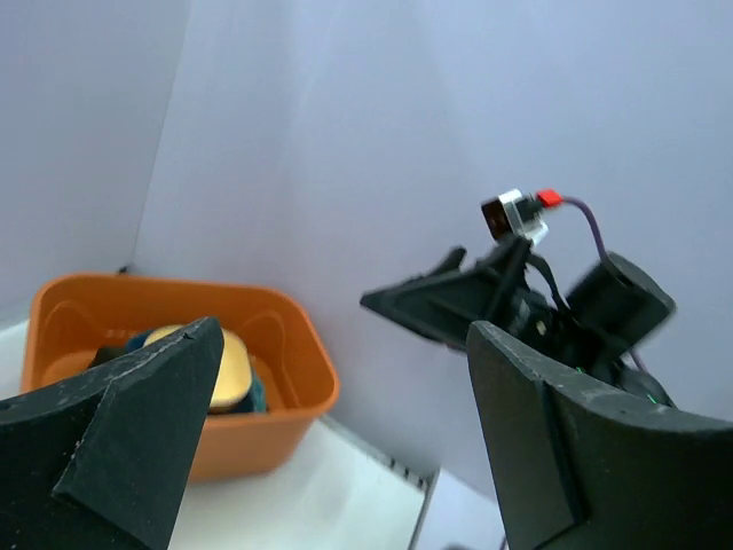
Q1. Let me know the depth of point (510, 29).
A1. 550 mm

Q2. What depth does the camera see point (360, 407) at?
A2. 833 mm

Q3. Is point (604, 469) less than 90 mm away from where the picture was taken?
A3. Yes

Q4. Report the depth value at point (168, 261).
A4. 891 mm

Q5. Is point (703, 148) in excess of 200 mm from the lens?
A5. Yes

